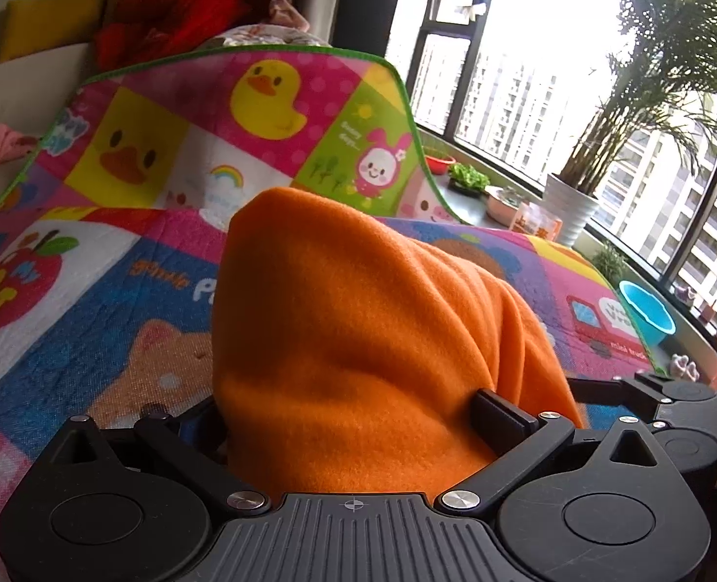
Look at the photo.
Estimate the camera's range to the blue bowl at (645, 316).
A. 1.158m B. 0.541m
A
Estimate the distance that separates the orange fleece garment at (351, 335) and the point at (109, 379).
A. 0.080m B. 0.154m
B
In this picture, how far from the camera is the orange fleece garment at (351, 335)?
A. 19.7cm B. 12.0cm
B
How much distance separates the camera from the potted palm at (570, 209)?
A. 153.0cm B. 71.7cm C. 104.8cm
A
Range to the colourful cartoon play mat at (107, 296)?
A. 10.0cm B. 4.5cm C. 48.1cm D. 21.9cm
D
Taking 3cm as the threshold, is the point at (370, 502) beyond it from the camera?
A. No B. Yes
B
